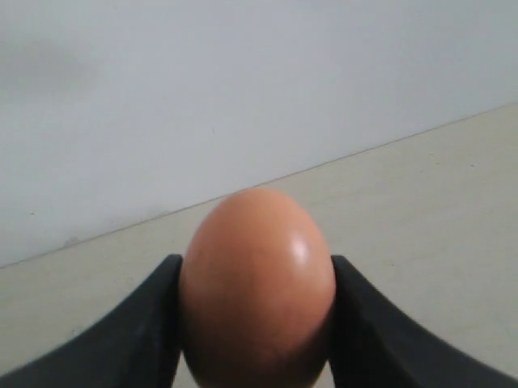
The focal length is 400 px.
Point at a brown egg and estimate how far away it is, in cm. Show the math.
Position in the image: (257, 274)
Edge pixels: (180, 288), (334, 288)
Apparent size = 334 - 180 = 154 px
Real size ≈ 3.7 cm
Depth = focal length × real size / apparent size = 400 × 3.7 / 154 = 9.6 cm
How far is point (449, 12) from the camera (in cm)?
39.6
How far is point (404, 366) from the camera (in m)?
0.066
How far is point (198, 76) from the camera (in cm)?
38.9
